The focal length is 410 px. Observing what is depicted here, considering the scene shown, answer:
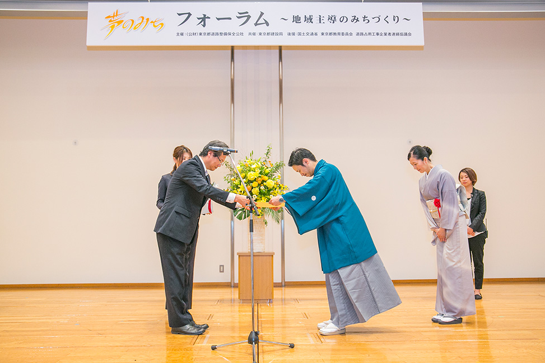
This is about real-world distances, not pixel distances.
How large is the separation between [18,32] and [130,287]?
3.97 metres

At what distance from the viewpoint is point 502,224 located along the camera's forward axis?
5.82 metres

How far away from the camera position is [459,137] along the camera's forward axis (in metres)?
5.92

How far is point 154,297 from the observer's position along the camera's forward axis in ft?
15.7

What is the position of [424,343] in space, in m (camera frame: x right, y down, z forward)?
(1.00, 1.07, 2.70)

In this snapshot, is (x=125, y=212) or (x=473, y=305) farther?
(x=125, y=212)

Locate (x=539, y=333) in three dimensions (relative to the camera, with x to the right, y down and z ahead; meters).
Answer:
(1.92, 1.09, 2.94)

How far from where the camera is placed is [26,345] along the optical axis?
274cm

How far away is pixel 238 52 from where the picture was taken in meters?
5.85

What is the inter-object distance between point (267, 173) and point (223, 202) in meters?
1.24

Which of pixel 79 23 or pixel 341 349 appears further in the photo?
pixel 79 23

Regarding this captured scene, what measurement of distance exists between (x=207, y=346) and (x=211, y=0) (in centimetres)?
397

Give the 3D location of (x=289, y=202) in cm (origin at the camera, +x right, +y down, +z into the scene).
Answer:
(12, 15, 297)

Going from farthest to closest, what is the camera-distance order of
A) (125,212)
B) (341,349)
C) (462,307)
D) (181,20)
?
(125,212) → (181,20) → (462,307) → (341,349)

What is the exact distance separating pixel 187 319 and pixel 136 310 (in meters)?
1.18

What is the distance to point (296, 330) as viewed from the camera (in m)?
3.08

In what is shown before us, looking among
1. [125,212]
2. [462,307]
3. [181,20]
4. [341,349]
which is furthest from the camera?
[125,212]

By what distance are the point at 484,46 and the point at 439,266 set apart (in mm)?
4134

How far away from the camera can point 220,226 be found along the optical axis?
566 centimetres

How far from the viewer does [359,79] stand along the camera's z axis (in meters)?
5.92

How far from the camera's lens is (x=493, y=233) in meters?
5.81

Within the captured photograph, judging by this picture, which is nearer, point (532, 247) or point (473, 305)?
point (473, 305)

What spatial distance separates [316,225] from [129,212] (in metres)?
3.55
